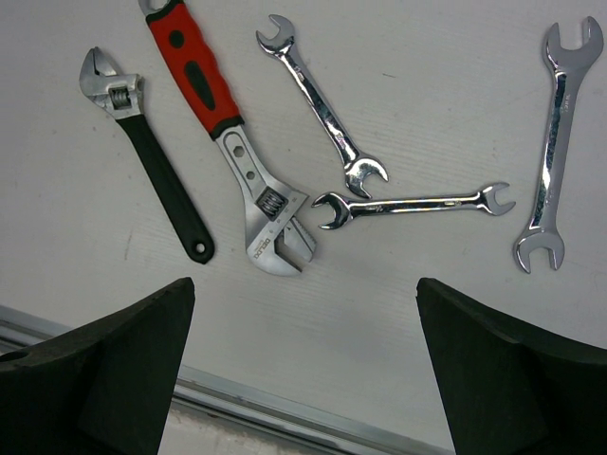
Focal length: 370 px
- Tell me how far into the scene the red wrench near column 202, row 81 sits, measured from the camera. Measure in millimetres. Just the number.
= 277
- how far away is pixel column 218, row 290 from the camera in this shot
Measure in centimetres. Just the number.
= 30.5
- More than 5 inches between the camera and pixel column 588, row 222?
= Yep.
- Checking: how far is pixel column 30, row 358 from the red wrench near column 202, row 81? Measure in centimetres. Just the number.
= 24.6
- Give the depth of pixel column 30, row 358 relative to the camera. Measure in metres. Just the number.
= 0.073
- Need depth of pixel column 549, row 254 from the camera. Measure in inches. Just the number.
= 10.8
